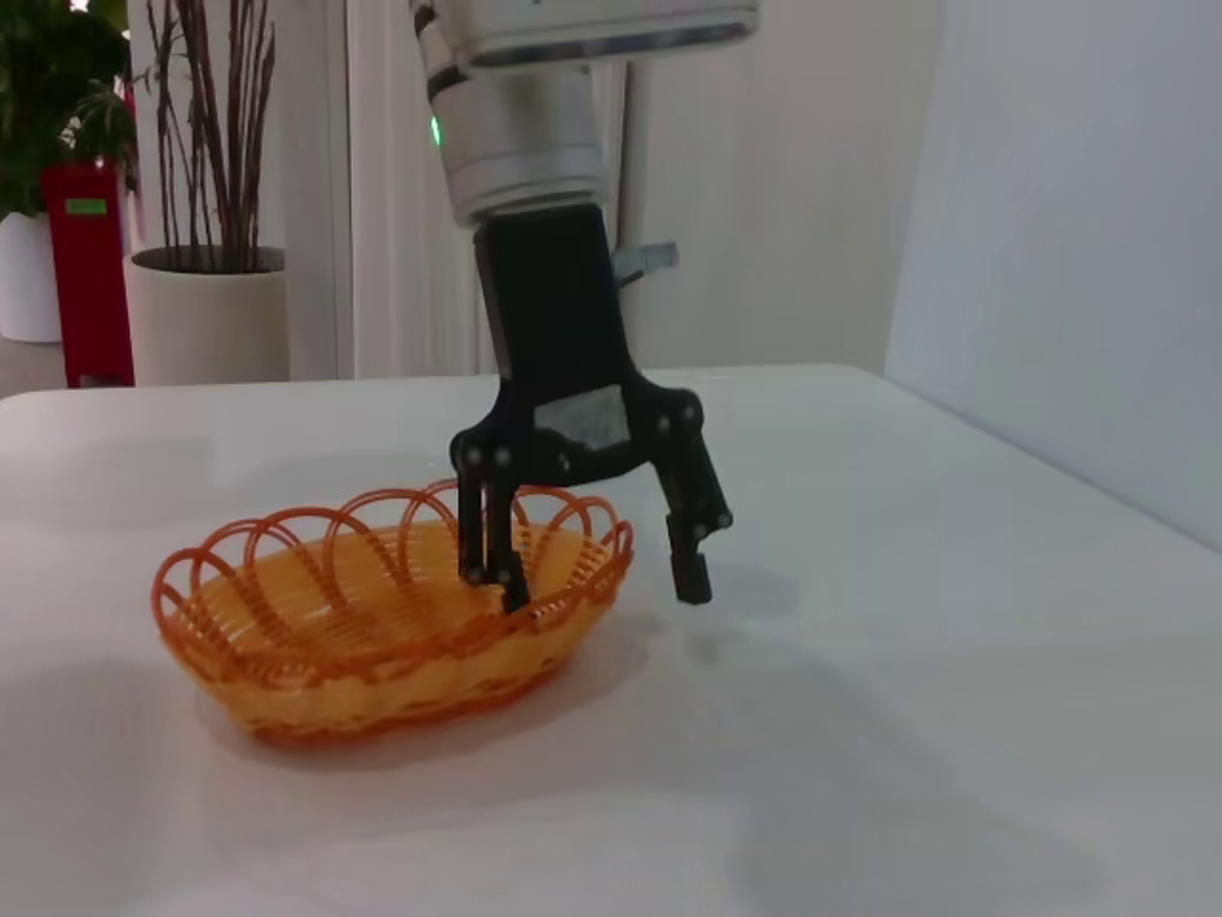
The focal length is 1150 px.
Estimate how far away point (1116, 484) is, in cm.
66.0
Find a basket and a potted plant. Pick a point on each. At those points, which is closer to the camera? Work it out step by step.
Basket: pixel (340, 635), depth: about 44.4 cm
Potted plant: pixel (205, 295), depth: about 235.0 cm
Compare the depths: 44.4 < 235.0
Answer: basket
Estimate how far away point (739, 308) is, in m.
1.504
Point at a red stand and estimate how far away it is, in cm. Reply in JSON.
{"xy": [83, 195], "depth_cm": 316.0}
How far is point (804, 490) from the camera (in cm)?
63.4
